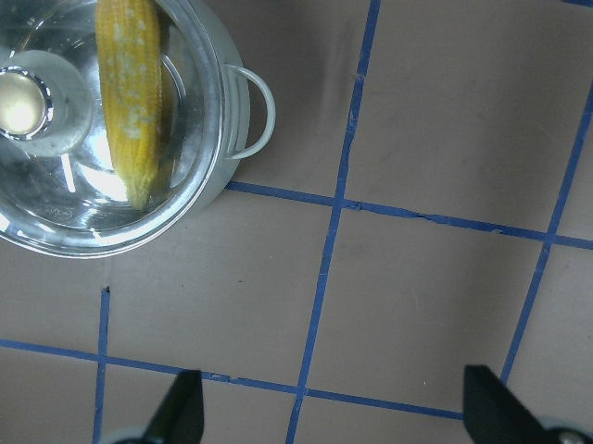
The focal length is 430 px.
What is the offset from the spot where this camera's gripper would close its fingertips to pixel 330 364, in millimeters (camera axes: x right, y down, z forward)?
(26, 113, 355)

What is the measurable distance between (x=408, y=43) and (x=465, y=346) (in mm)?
345

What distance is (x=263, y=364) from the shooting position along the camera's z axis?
1.697ft

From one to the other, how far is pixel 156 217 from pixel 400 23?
301mm

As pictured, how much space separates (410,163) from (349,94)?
0.315 ft

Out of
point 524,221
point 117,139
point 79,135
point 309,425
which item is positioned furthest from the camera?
point 309,425

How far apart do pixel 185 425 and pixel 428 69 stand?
0.41 m

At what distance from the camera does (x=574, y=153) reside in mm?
452

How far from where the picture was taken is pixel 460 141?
45.2 cm

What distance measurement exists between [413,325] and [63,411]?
1.466ft

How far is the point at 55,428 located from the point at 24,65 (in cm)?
47.5

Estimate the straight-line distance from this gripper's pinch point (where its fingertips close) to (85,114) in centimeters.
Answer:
24.3

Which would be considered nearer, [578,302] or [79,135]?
[79,135]

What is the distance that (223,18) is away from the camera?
0.43 m

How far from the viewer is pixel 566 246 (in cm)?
47.6

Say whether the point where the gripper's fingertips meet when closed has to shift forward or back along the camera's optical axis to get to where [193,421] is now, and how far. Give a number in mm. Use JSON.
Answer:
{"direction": "back", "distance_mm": 27}

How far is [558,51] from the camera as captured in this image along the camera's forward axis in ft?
1.41

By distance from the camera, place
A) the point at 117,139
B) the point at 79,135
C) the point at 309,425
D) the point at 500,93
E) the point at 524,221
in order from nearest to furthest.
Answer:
1. the point at 79,135
2. the point at 117,139
3. the point at 500,93
4. the point at 524,221
5. the point at 309,425

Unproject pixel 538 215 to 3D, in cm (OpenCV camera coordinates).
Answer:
(26.1, -0.8, 46.8)

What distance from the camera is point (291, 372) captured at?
51.8 centimetres

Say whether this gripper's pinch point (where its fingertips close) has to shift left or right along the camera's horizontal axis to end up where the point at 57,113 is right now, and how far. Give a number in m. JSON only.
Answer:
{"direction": "left", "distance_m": 0.166}

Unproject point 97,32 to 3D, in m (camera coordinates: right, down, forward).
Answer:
(-0.165, -0.156, 0.353)

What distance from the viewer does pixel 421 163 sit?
0.46 metres

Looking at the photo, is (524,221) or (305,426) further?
(305,426)

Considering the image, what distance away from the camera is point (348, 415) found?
53.0 cm

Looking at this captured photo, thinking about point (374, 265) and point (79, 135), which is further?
point (374, 265)

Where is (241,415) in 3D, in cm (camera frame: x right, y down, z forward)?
(-7.1, 24.1, 53.4)
